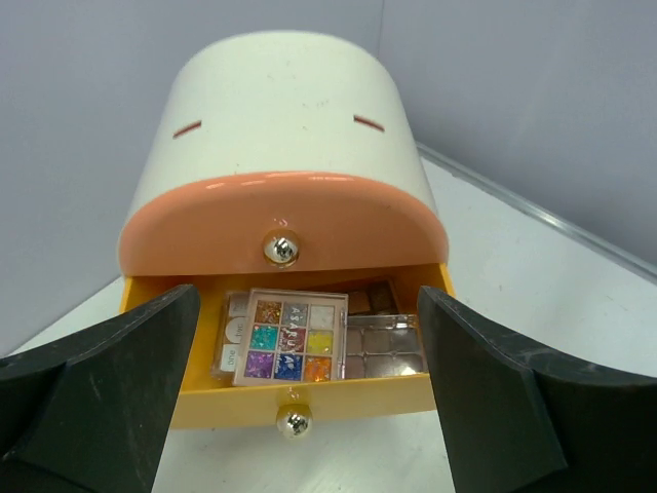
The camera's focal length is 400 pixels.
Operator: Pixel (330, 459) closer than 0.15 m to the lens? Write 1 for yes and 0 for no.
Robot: 0
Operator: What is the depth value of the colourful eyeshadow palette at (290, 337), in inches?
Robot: 10.8 in
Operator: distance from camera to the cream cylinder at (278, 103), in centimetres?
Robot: 25.0 cm
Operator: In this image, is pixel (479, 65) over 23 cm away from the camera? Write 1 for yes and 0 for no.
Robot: 1
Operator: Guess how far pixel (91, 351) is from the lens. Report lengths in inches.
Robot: 3.3 in
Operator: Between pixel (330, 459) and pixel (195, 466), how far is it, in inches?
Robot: 4.7 in
